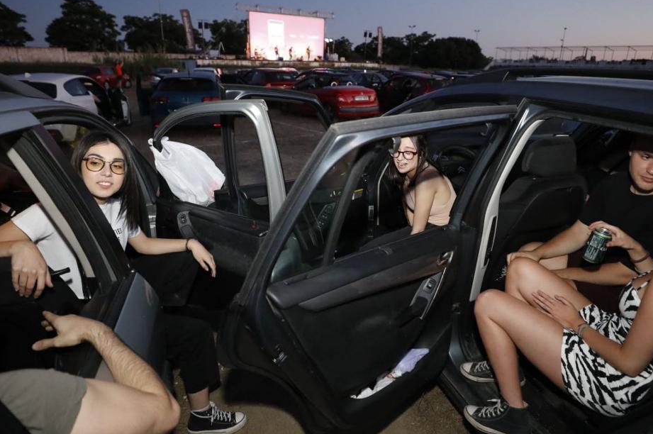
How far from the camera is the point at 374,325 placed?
1766mm

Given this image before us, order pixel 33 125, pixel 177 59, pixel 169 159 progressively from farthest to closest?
pixel 177 59, pixel 169 159, pixel 33 125

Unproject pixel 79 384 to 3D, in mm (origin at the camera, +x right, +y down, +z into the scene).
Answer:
(-665, 452, 1072)

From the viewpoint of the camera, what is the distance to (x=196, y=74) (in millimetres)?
9579

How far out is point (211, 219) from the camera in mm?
2512

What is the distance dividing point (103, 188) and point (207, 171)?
35.5 inches

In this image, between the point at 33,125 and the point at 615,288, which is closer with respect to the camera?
the point at 33,125

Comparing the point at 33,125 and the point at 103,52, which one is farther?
the point at 103,52

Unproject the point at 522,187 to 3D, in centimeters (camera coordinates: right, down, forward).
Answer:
(128, -19, 244)

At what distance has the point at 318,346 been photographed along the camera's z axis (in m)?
1.68

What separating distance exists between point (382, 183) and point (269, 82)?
46.0ft

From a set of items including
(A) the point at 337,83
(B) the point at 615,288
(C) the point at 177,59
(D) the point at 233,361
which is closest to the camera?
(D) the point at 233,361

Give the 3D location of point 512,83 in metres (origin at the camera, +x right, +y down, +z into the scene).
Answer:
(1.07, -0.76, 2.12)

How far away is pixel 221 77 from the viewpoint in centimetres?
1815

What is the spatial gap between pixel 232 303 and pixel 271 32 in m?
49.1

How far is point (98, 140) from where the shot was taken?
215 cm

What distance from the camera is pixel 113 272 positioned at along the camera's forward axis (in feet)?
5.87

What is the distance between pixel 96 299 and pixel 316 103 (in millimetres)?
1994

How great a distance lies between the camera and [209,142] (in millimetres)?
7792

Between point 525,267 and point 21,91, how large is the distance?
2596 mm

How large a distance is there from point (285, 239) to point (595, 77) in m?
2.03

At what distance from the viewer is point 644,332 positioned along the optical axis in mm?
1410

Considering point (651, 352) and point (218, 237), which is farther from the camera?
point (218, 237)
